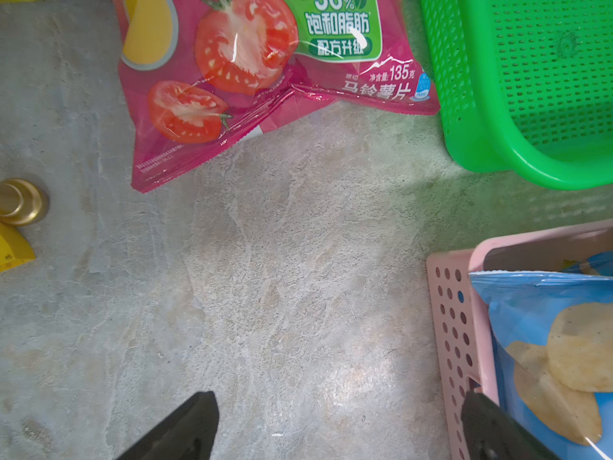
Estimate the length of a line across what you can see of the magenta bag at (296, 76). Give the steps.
Actual span: about 16.6 cm
Edges: (125, 96), (418, 63)
Span in the image = sqrt((418 - 125)^2 + (96 - 63)^2) = 295 px
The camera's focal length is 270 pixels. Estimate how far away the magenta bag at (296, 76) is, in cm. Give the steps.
Distance from the camera = focal length * actual span / span in the image = 270 * 16.6 / 295 = 15.2 cm
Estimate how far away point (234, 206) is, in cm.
21.6
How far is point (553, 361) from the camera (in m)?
0.141
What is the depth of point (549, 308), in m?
0.146
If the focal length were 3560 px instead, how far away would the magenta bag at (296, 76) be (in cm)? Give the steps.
Distance from the camera = focal length * actual span / span in the image = 3560 * 16.6 / 295 = 200.3 cm
